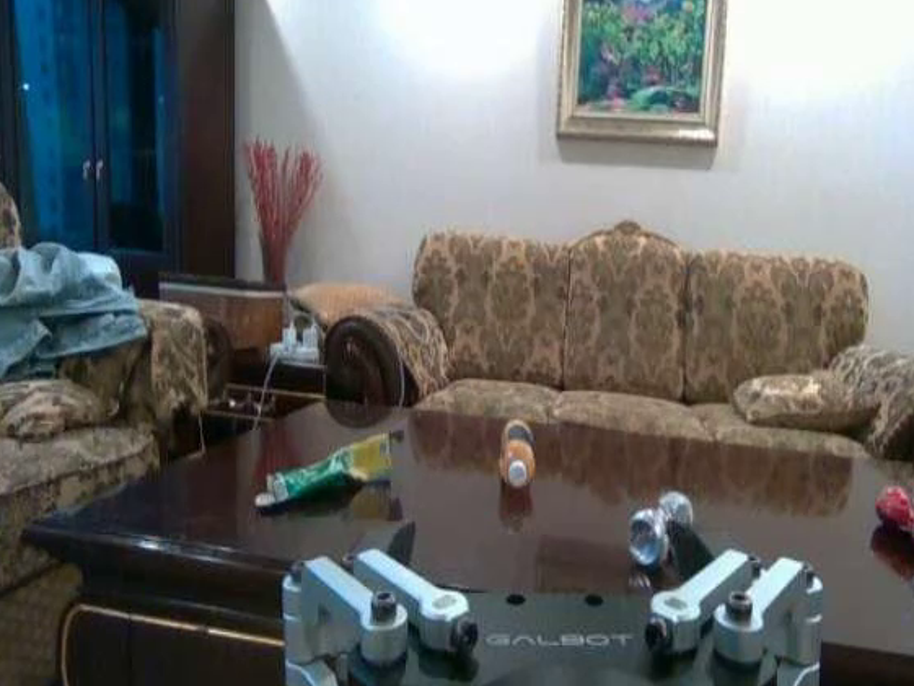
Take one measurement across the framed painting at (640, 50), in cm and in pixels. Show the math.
Physical span ~ 76.7 cm
Endpoints: (562, 47), (722, 54)
Span in the image = sqrt((722 - 562)**2 + (54 - 47)**2) = 160 px
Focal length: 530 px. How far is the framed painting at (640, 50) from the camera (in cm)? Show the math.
Depth = focal length * physical span / span in the image = 530 * 76.7 / 160 = 254.1 cm
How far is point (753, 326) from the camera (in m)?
2.259
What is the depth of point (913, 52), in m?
2.405
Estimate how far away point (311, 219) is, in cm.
286.7
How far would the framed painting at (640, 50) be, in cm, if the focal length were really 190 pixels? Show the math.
Depth = focal length * physical span / span in the image = 190 * 76.7 / 160 = 91.1 cm
